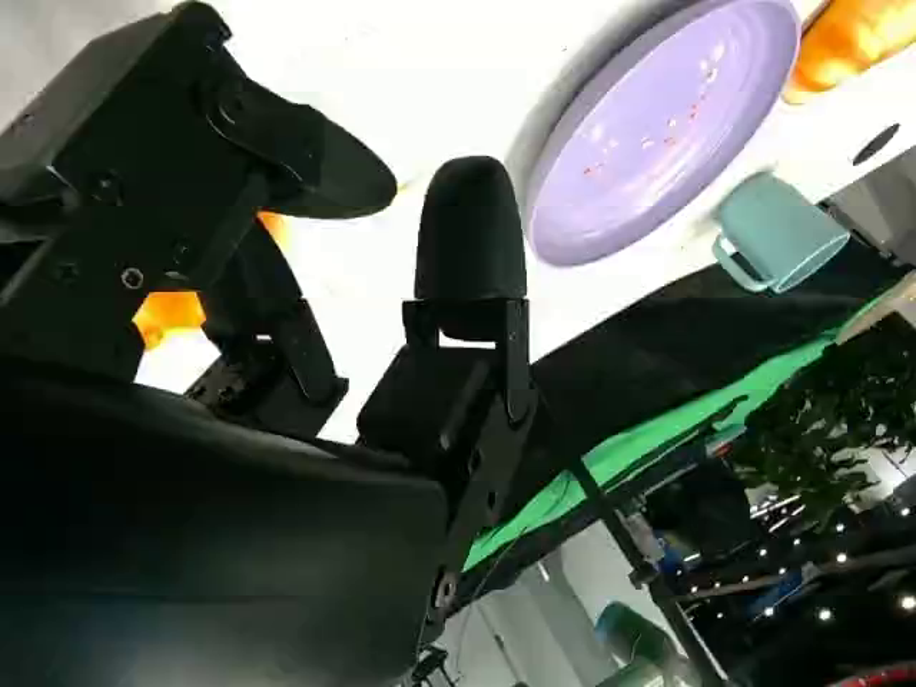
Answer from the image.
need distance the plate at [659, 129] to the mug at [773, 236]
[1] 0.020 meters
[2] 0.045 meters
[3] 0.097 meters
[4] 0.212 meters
4
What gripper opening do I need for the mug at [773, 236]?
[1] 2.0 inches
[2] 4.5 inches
2
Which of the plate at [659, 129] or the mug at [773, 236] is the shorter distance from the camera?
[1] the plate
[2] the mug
1
